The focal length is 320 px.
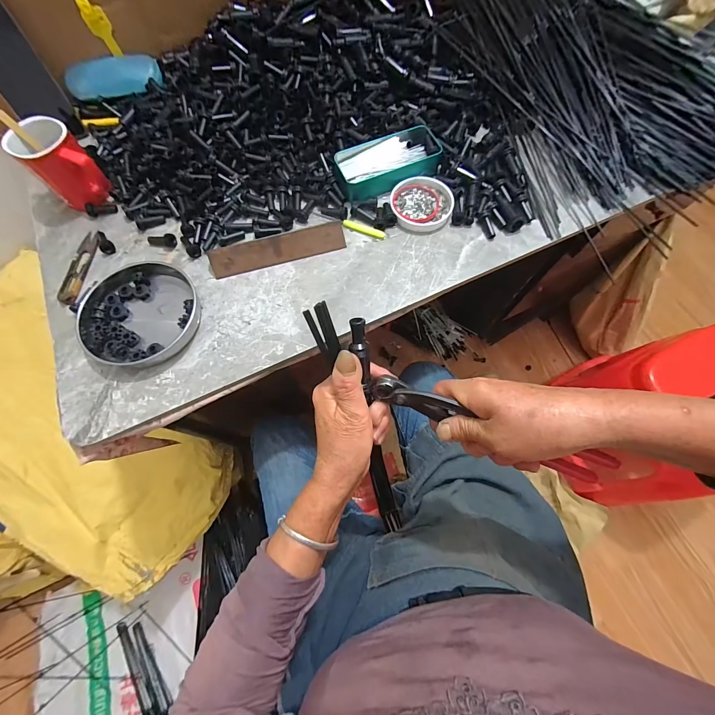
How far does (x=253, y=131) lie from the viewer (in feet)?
1.677

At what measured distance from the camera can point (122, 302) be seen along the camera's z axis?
1.389ft

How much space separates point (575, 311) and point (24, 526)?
1.724 metres

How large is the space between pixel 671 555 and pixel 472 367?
86.7 centimetres

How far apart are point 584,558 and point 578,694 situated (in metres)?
1.120

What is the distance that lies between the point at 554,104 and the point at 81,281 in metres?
0.761

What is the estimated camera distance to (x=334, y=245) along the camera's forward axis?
0.451 meters

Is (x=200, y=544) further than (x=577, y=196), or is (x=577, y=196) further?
(x=200, y=544)

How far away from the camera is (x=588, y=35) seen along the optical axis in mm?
517

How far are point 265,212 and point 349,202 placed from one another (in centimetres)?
12.6

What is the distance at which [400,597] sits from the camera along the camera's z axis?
12.97 inches

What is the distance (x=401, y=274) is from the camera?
436 mm

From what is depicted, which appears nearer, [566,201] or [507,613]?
[507,613]

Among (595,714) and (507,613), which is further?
(507,613)

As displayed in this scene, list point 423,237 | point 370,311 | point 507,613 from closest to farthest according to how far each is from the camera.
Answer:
point 507,613 < point 370,311 < point 423,237

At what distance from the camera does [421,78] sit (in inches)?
21.15

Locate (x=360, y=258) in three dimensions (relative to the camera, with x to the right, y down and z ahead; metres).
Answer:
(0.004, -0.139, 0.449)

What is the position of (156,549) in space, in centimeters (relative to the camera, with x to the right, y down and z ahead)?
(-47.5, 45.4, 75.8)

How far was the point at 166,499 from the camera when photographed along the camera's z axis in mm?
783

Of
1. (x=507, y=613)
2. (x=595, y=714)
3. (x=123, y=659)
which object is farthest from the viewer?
(x=123, y=659)

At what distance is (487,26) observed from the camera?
1.853 feet

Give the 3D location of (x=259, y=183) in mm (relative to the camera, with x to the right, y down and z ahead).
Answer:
(-147, -262, 483)

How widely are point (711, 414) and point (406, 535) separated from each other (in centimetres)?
35.9
